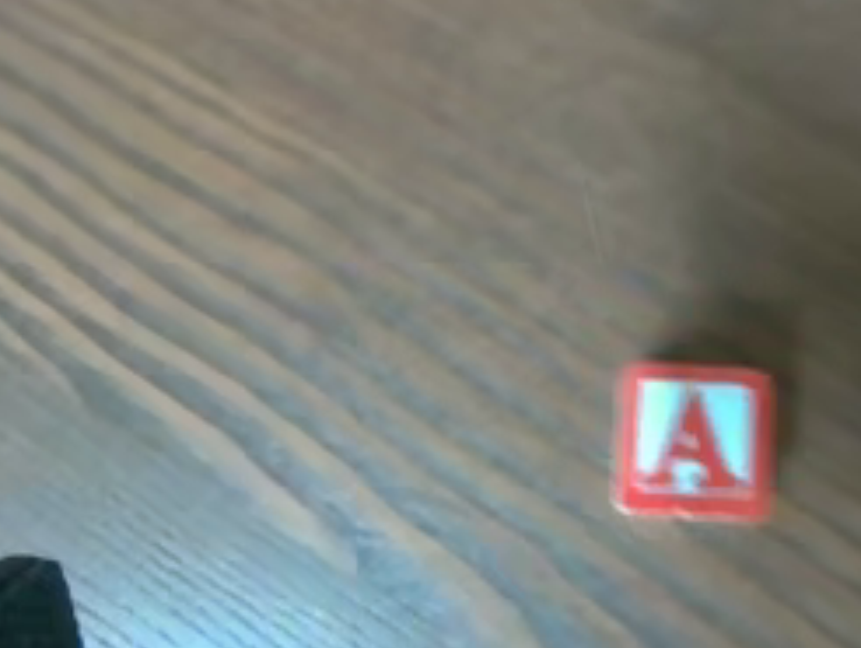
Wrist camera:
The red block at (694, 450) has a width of 3 centimetres.
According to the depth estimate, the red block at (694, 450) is 23 centimetres from the camera.
